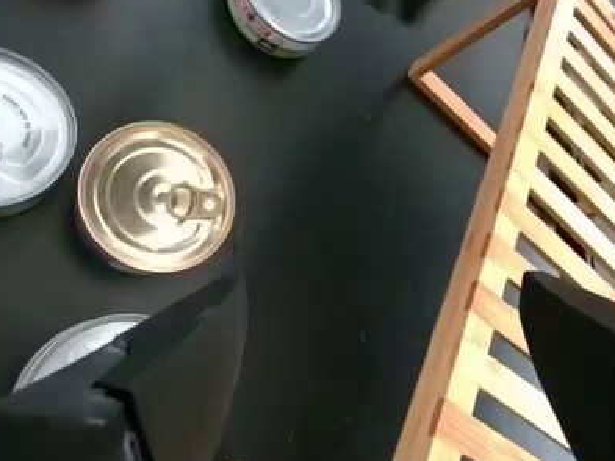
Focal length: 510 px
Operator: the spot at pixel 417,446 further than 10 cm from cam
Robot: yes
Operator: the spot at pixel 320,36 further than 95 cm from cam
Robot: no
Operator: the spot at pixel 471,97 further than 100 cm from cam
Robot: no
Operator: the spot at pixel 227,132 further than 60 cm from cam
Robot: no
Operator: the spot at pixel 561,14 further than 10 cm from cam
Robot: yes
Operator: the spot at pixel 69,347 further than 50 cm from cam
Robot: no
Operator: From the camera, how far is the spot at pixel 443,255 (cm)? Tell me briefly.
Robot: I'd say 45.1 cm.
